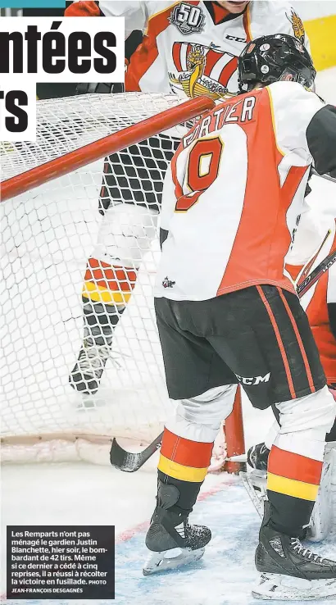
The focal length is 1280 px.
the black hockey helmet @ <274, 62> camera distance (centimeters): 419
est. length of the black hockey helmet @ <274, 62> (centimeters): 24
the white hockey jersey @ <237, 194> major axis length (centimeters): 73
depth to the hockey stick @ <132, 457> (centimeters): 495
range the white hockey jersey @ <237, 194> to the black hockey helmet @ <274, 62> (centimeters): 52
